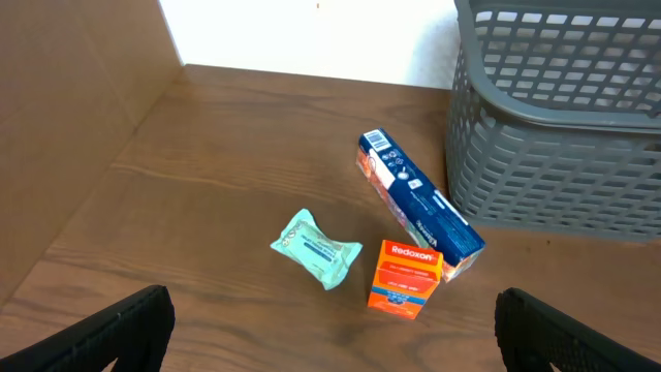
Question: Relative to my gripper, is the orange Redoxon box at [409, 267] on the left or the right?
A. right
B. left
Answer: A.

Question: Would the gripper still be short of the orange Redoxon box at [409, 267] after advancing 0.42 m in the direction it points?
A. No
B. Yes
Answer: A.

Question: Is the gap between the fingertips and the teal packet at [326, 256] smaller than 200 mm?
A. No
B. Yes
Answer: A.

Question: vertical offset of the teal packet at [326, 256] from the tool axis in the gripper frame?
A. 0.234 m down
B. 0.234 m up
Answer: A.

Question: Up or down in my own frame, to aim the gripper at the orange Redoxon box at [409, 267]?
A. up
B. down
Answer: B.

